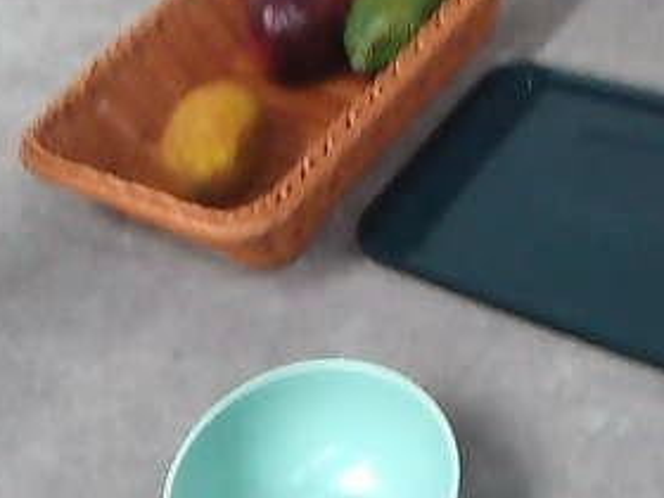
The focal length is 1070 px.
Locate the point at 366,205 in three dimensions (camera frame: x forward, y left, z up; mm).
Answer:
(591, -19, 24)

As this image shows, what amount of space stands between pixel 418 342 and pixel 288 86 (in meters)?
0.215

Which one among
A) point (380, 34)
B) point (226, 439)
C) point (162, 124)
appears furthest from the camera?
point (162, 124)

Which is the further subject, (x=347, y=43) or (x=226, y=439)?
(x=347, y=43)

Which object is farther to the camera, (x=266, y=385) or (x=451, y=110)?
(x=451, y=110)

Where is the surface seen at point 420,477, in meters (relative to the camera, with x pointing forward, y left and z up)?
(0.442, -0.037, -0.096)

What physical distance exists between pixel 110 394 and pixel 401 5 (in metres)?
0.266

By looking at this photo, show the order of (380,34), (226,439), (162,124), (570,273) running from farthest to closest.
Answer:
(162,124), (380,34), (570,273), (226,439)

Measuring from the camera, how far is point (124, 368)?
1.805 ft

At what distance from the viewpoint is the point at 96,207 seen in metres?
0.647

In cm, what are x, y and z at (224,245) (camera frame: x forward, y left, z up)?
(55.0, 5.5, 0.2)

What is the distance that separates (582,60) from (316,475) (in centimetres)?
30.6

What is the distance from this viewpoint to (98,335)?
0.572 meters

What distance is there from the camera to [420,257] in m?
0.550

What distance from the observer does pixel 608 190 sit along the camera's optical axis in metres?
0.548

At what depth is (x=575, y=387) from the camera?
47.6cm

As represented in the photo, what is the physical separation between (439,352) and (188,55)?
27.2cm

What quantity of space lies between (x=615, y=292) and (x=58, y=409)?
28.3 centimetres

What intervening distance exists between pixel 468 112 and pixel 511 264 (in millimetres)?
121

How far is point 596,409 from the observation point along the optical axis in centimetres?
46.6

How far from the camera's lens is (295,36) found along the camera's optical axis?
0.624m

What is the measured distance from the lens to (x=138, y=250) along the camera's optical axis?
2.004ft
